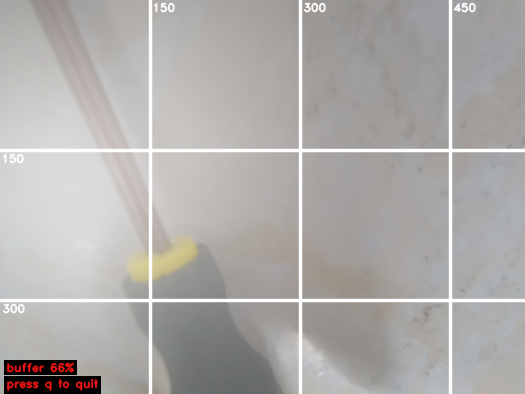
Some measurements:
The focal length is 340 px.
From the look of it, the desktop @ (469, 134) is 7.8 centimeters from the camera.
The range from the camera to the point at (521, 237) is 8.7 centimeters.
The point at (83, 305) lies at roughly 7.7 centimeters from the camera.
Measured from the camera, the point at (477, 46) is 7.3 centimeters away.
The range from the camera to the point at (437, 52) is 7.2 centimeters.
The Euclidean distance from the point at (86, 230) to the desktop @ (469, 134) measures 8.6 centimeters.
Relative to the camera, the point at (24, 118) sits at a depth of 6.6 centimeters.
